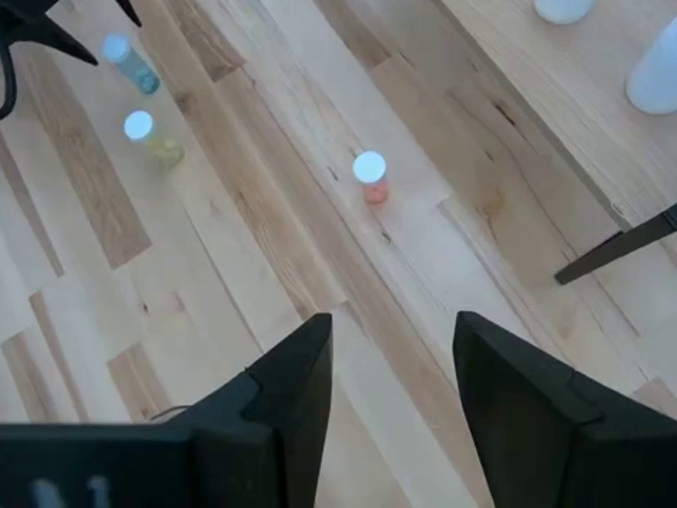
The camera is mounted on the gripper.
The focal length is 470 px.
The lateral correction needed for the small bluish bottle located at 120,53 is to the left.
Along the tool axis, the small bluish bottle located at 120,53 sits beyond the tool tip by 36.2 cm.
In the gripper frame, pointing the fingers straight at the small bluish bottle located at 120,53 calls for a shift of 22.2 cm left and 7.9 cm up.
